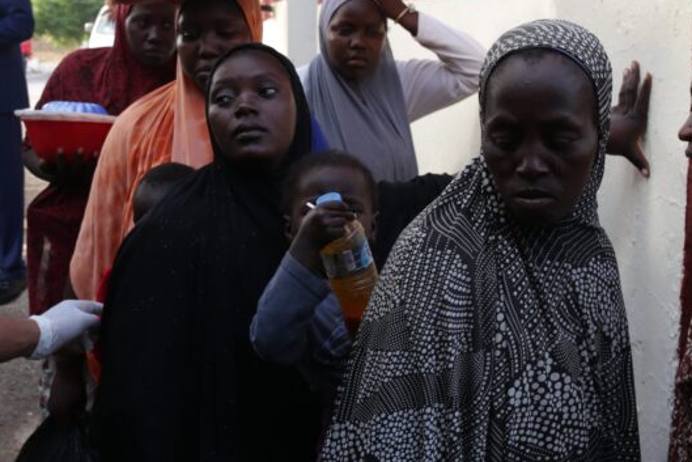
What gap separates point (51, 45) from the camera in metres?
36.6

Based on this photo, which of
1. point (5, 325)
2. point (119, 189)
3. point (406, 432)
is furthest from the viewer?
point (119, 189)

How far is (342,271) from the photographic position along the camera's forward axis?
2177mm

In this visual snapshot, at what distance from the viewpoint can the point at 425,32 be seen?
382 centimetres

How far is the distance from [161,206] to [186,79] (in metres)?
0.76

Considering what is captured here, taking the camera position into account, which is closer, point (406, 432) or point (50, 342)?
point (406, 432)

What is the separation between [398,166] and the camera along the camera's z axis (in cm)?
358

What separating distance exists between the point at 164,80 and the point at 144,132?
1.01 m

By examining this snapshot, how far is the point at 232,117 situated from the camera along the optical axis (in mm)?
2509

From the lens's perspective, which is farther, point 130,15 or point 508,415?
point 130,15

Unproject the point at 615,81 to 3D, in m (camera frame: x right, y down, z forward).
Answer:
(0.73, -0.41, 2.92)

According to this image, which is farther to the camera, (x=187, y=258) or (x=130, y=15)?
(x=130, y=15)

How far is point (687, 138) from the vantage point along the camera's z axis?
216 cm

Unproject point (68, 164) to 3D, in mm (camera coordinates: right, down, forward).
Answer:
(-995, -240, 3704)

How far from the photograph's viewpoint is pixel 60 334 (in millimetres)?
2461

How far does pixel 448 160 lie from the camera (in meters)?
4.86

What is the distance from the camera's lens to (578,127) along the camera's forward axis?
1.95 metres

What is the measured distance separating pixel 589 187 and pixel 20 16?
5.29 meters

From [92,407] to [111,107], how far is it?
151cm

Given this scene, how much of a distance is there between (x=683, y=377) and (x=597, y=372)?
21 centimetres

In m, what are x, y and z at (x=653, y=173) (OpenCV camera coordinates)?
(0.79, -0.15, 2.75)

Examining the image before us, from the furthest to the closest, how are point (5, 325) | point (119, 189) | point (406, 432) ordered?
point (119, 189), point (5, 325), point (406, 432)

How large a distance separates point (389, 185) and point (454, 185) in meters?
0.98
